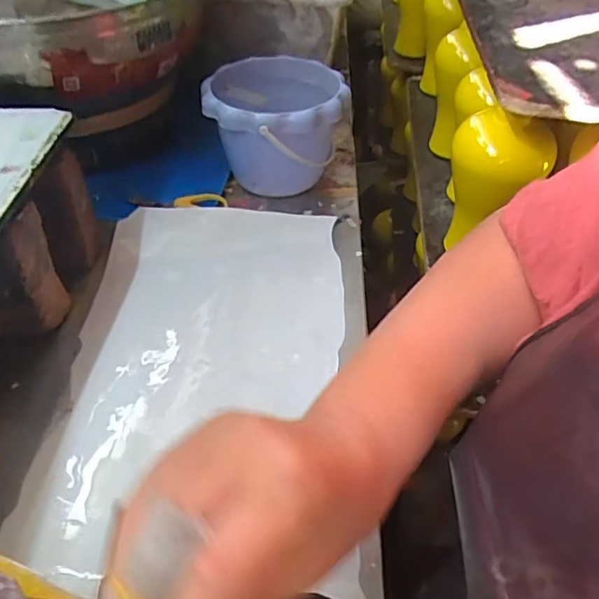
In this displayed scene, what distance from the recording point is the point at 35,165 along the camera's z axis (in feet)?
1.46

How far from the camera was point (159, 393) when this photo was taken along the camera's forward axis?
0.44 metres

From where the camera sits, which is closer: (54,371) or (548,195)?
(548,195)

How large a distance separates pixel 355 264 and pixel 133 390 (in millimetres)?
246

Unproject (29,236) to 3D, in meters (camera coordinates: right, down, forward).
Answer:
(-0.209, -0.049, 0.433)

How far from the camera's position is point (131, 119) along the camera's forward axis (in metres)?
0.63

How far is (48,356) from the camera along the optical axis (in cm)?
46.9

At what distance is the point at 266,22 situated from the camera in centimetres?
77.7

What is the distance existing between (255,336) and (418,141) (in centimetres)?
58.5

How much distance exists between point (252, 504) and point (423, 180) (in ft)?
2.30

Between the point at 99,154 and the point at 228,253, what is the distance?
0.696ft

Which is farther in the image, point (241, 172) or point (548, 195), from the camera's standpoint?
point (241, 172)

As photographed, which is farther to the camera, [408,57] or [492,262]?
[408,57]

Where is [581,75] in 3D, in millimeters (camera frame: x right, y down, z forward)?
(269, -213, 531)

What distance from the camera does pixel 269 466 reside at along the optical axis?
205mm

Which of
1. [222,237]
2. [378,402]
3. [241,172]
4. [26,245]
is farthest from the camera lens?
[241,172]

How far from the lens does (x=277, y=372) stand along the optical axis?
462mm

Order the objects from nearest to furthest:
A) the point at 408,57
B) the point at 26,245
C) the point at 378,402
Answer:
the point at 378,402
the point at 26,245
the point at 408,57

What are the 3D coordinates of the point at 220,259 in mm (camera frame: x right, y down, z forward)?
(-78, -39, 550)

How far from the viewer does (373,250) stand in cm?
119.3

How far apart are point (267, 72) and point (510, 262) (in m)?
0.43

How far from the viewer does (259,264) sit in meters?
0.55

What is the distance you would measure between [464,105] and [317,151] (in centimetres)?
22.1
